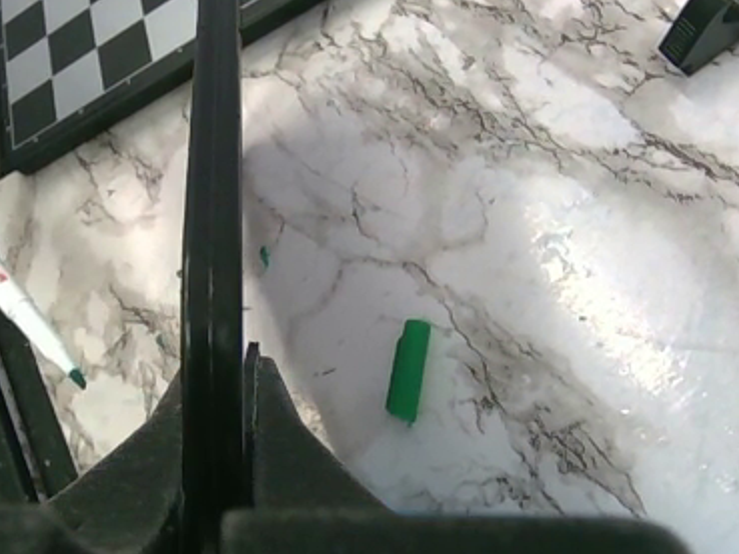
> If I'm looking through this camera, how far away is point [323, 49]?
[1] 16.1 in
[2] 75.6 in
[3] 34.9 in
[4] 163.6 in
[1]
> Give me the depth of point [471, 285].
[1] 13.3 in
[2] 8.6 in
[1]
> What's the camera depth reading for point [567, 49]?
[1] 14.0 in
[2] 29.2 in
[1]
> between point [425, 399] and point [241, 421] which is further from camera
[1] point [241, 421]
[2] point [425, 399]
[2]
